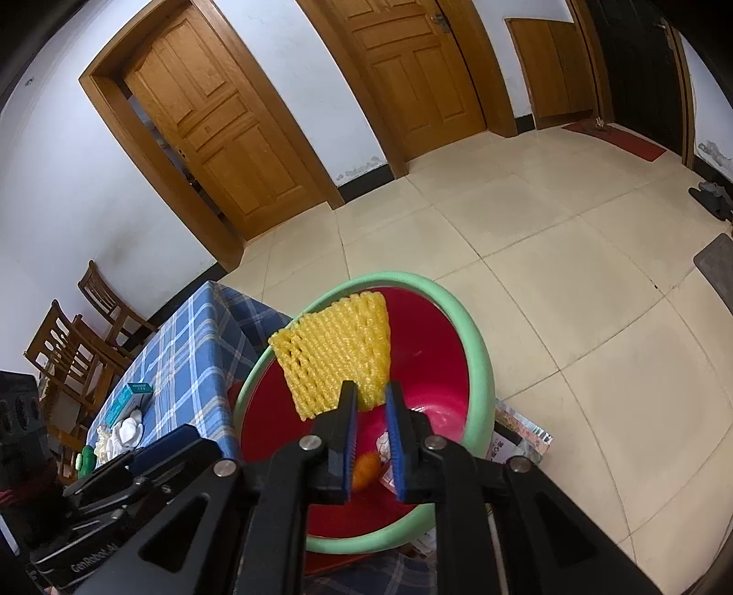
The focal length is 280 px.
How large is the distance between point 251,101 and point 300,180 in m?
0.68

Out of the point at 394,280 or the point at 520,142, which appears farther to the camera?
the point at 520,142

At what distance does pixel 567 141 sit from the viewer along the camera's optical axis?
1.20 meters

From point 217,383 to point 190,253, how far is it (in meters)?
1.92

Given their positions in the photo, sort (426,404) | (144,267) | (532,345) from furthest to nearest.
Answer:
(144,267) > (532,345) > (426,404)

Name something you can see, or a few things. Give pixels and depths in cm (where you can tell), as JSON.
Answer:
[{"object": "orange bag", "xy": [364, 469], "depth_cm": 35.4}, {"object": "teal box", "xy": [131, 396], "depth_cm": 26.3}, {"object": "printed packet", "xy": [517, 440], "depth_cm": 32.7}, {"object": "yellow foam net", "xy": [336, 355]}]

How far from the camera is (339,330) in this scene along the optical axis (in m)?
0.14

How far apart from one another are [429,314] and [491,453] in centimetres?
23.7

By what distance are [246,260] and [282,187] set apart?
577 mm

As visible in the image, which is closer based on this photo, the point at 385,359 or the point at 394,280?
the point at 385,359

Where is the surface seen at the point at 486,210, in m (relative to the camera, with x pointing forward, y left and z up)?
(1.097, -0.524, 0.474)

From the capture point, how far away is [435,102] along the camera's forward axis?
147.7cm

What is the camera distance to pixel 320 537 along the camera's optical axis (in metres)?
0.14

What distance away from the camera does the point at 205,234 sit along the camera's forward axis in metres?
1.64

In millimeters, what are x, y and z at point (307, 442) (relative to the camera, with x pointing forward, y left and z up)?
(79, 18, -38)

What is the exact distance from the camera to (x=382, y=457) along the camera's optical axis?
1.200 feet

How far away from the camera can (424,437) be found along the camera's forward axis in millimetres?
82

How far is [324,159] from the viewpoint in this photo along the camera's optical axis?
147.1cm
